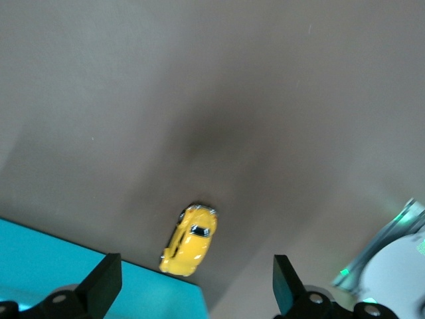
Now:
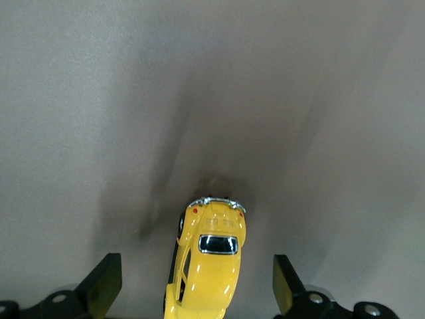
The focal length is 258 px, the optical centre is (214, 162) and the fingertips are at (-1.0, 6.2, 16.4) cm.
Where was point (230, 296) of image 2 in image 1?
[200, 260]
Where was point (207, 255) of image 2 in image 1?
[193, 236]
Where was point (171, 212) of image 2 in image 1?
[176, 209]
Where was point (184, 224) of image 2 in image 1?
[183, 218]
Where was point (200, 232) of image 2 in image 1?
[191, 223]
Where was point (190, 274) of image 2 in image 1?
[182, 244]
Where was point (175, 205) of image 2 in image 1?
[179, 206]
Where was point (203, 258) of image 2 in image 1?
[190, 237]
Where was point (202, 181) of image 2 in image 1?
[197, 195]
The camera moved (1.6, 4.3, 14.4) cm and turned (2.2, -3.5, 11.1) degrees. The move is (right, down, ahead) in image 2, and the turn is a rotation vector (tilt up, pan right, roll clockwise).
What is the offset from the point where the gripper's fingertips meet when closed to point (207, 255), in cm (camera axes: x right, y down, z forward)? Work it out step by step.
Match in image 1: (193, 236)
Lens distortion: small
With the camera's turn undone = (193, 236) rotated by (-2.2, 3.5, -11.1) degrees = (224, 248)
Parallax in x = 224 - 207 = 17 px
Pixels from centre = 224 - 214 = 10 px
Depth = (focal length × move right - pixels from centre × move ahead) / parallax = (258 × 1.6 - 10 × 14.4) / 17 = (412.8 - 144) / 17 = 268.8 / 17 = 15.8 cm
Right of the camera = (x - centre x) × depth / focal length = (207 - 214) × 15.8 / 258 = -0.4 cm
Down from the camera = (y - centre y) × depth / focal length = (255 - 162) × 15.8 / 258 = 5.7 cm
Offset = (right, down, depth) - fingertips = (-0.4, 5.7, 15.8) - (-1.0, 6.2, 16.4) = (0.6, -0.5, -0.6) cm
If I closed now, would that point be between the fingertips? yes
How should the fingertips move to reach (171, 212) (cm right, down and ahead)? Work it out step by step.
Match in image 1: (176, 209)
Lens distortion: small
With the camera's turn undone = (176, 209) rotated by (-2.2, 3.5, -11.1) degrees = (202, 224)
Parallax in x = 202 - 171 = 31 px
Pixels from centre = 202 - 214 = -12 px
Depth = (focal length × move right - pixels from centre × move ahead) / parallax = (258 × 1.6 - (-12) × 14.4) / 31 = (412.8 - (-172.8)) / 31 = 585.6 / 31 = 18.9 cm
Right of the camera = (x - centre x) × depth / focal length = (171 - 214) × 18.9 / 258 = -3.1 cm
Down from the camera = (y - centre y) × depth / focal length = (212 - 162) × 18.9 / 258 = 3.7 cm
Offset = (right, down, depth) - fingertips = (-3.1, 3.7, 18.9) - (-1.0, 6.2, 16.4) = (-2.1, -2.5, 2.5) cm
If I closed now, would that point be between the fingertips? no
